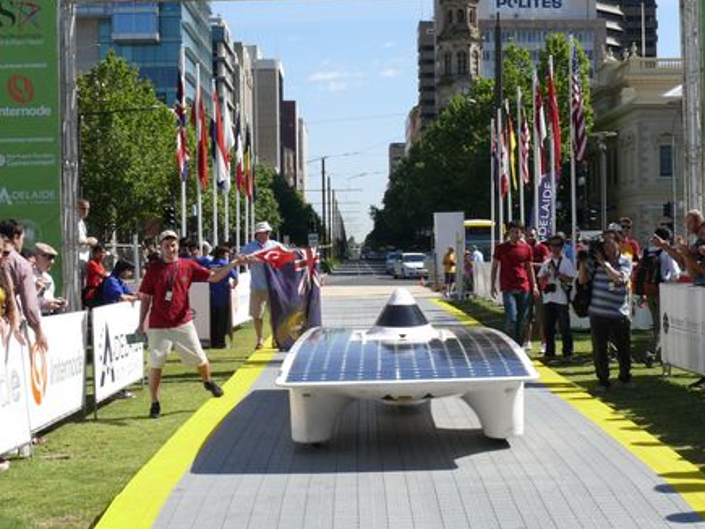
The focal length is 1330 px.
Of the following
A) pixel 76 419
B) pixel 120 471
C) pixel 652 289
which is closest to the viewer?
pixel 120 471

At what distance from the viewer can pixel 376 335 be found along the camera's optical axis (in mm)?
11729

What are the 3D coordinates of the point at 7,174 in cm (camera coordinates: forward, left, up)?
(2007, 514, 134)

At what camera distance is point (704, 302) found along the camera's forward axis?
14292mm

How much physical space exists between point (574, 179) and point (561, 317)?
12021mm

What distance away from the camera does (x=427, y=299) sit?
138ft

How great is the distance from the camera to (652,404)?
13364 millimetres

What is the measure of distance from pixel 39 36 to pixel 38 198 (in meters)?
2.41

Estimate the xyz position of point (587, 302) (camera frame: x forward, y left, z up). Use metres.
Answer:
(17.99, -3.19, -0.52)

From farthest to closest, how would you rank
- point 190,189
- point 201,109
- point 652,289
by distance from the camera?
1. point 190,189
2. point 201,109
3. point 652,289

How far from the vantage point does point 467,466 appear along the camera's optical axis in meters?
9.75

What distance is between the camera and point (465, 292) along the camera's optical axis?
42210 millimetres

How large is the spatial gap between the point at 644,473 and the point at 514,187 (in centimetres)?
4038

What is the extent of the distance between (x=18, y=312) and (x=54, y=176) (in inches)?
355

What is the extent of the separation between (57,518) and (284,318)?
1087 centimetres

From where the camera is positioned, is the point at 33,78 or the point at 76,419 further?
the point at 33,78

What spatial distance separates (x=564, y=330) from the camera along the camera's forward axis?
18374mm

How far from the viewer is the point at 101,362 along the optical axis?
13.7 metres

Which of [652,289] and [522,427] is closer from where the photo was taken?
[522,427]

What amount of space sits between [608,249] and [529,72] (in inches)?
2154

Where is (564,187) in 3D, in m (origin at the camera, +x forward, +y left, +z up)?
(77.92, -12.45, 4.52)

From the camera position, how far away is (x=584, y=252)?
1753 centimetres

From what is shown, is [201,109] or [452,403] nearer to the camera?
[452,403]
